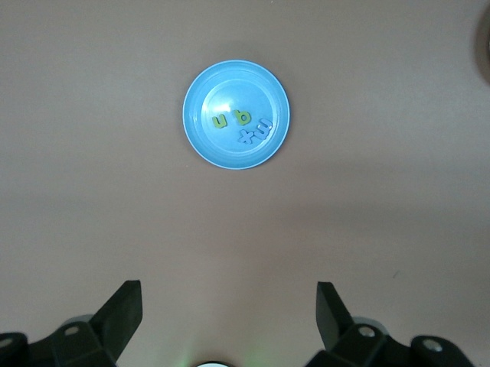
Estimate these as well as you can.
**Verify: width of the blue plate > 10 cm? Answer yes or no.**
Yes.

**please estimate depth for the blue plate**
Approx. 56.6 cm.

